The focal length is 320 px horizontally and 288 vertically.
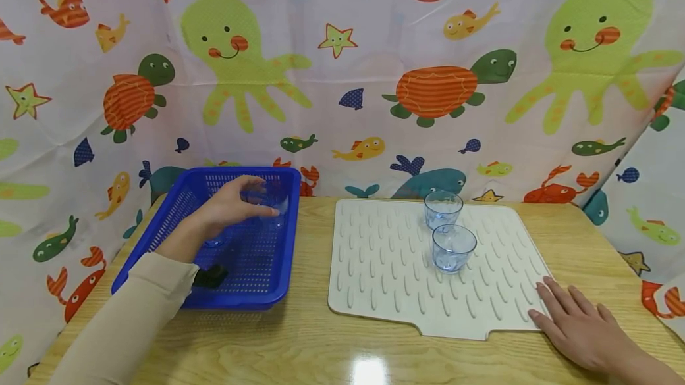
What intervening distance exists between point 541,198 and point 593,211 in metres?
0.095

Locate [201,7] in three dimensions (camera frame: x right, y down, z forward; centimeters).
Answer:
(-22.9, -33.6, 48.8)

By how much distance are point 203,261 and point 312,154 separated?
332mm

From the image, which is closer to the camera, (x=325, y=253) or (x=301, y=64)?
(x=301, y=64)

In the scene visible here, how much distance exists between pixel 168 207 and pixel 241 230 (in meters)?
0.158

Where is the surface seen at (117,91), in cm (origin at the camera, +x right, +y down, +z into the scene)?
(-40.9, -20.4, 53.9)

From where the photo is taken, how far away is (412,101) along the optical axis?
23.85 inches

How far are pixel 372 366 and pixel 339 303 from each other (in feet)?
0.377

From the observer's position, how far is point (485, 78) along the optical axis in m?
0.573

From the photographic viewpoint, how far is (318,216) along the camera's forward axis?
73.0cm

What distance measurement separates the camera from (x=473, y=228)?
2.293ft

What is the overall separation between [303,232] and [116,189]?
15.04 inches

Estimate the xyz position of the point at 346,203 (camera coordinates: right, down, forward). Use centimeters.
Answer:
(0.8, 2.8, 75.3)

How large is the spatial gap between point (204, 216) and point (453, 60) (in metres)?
0.491

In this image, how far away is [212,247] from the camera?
649 mm

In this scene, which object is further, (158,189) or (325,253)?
(158,189)

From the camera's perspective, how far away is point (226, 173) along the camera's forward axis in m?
0.713

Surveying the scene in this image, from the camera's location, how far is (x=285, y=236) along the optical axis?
1.821ft

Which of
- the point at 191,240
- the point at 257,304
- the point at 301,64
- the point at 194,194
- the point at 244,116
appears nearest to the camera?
the point at 191,240

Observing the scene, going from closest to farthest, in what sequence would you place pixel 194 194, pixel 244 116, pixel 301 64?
pixel 301 64 < pixel 244 116 < pixel 194 194

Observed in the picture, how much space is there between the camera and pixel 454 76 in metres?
0.562

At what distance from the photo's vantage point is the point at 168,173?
2.413 ft

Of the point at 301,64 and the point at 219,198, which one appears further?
the point at 301,64
